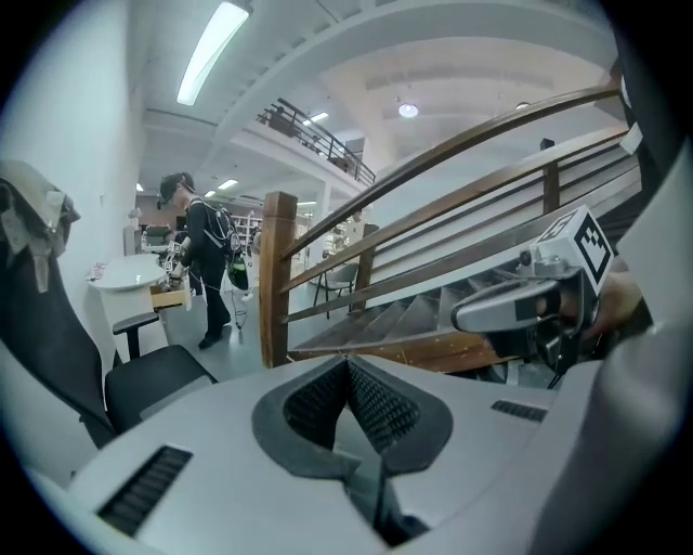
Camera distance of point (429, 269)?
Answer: 548mm.
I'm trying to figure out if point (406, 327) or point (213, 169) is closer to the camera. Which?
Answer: Point (406, 327).
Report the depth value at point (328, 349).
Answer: 1000mm.
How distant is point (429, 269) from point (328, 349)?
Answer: 793mm.
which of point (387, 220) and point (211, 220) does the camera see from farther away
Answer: Point (387, 220).
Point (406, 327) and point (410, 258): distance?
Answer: 1229mm.
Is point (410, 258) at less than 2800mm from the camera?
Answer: Yes.
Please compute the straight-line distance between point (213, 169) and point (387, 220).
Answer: 4362mm.
